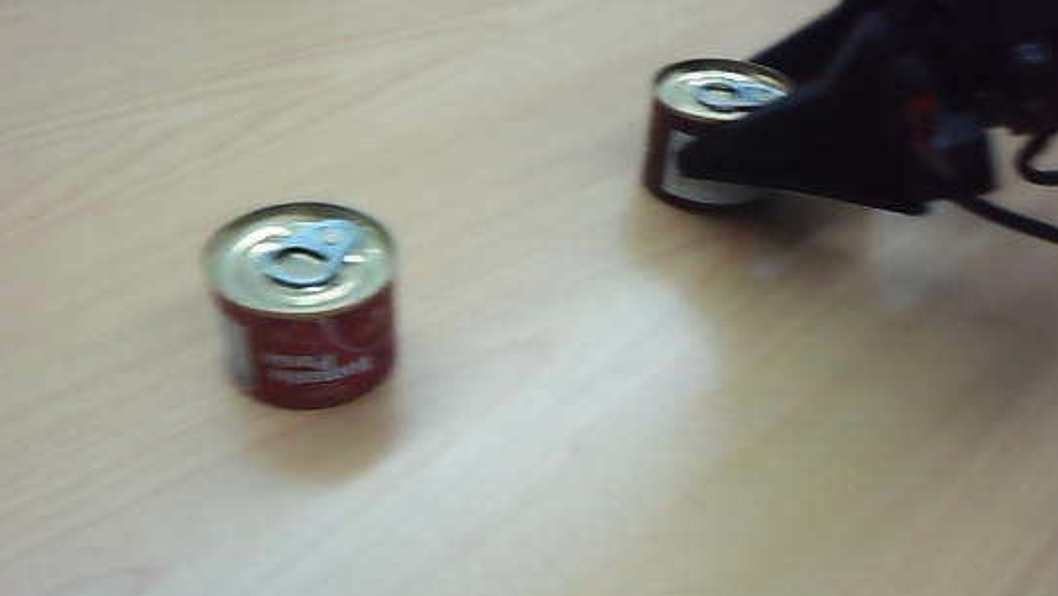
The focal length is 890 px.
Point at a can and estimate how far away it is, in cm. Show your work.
Pixel: (299, 272)
Opposite edges: (299, 203), (299, 408)
Span in the image = 408 - 203 = 205 px
Real span ≈ 6.2 cm
Depth = focal length * real span / span in the image = 890 * 6.2 / 205 = 26.9 cm
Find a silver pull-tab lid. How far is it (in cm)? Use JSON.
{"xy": [329, 240], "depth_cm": 25.8}
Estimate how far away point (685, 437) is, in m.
0.261
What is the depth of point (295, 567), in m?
0.224
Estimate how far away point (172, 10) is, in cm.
47.6
